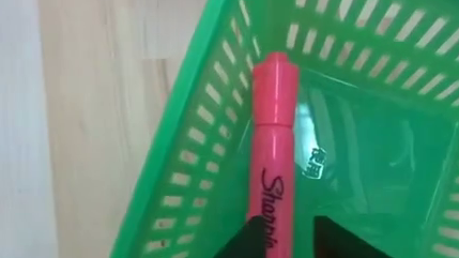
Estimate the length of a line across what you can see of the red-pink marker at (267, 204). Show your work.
Real span ≈ 1.3 cm
Edges: (250, 204), (292, 206)
Span in pixels = sqrt((292 - 250)^2 + (206 - 204)^2) = 42 px
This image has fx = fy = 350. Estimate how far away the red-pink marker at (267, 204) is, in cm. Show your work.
Depth = focal length * real span / span in pixels = 350 * 1.3 / 42 = 10.8 cm
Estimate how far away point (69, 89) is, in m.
0.150
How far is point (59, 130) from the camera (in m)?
0.149
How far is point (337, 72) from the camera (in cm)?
14.1
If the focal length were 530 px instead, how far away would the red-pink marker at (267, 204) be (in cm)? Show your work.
Depth = focal length * real span / span in pixels = 530 * 1.3 / 42 = 16.4 cm
